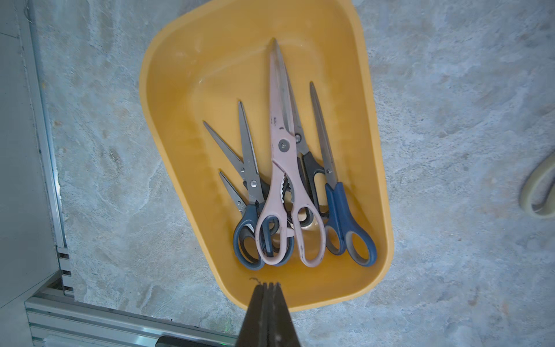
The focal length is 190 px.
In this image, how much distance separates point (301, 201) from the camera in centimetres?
18.5

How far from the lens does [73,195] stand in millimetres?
242

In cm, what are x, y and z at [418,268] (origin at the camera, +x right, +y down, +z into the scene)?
(18.6, 10.3, 24.2)

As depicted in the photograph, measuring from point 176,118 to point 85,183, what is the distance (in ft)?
0.519

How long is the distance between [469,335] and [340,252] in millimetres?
251

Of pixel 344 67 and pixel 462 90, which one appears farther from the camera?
pixel 462 90

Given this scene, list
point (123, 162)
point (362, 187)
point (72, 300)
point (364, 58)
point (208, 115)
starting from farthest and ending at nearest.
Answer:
1. point (72, 300)
2. point (123, 162)
3. point (208, 115)
4. point (362, 187)
5. point (364, 58)

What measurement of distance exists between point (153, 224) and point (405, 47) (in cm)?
32.9

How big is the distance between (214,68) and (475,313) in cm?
42.6

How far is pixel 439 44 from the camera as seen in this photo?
0.582 ft

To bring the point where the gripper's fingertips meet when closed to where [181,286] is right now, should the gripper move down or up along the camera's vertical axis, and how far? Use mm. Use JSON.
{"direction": "down", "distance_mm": 88}

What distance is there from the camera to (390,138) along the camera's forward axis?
0.665ft

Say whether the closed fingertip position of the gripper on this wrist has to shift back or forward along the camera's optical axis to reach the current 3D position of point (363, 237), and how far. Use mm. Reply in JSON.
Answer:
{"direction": "forward", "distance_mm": 78}

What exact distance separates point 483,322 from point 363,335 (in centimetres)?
15.6

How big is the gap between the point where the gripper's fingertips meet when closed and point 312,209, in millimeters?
103

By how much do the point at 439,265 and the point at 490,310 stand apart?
0.328ft

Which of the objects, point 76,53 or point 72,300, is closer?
point 76,53

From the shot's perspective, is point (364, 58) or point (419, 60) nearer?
point (364, 58)

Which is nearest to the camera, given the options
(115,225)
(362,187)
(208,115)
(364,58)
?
(364,58)

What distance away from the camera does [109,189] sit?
23.7 cm

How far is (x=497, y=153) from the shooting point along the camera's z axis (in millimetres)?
199

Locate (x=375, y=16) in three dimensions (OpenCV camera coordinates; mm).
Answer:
(95, -139, 175)

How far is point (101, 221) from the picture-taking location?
250mm

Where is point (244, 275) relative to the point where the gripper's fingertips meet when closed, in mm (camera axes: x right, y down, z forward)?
(-28, 46, 116)

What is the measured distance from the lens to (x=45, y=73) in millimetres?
204

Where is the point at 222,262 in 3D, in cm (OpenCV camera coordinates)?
(-4.8, 7.6, 19.3)

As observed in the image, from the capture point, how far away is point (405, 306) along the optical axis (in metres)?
0.259
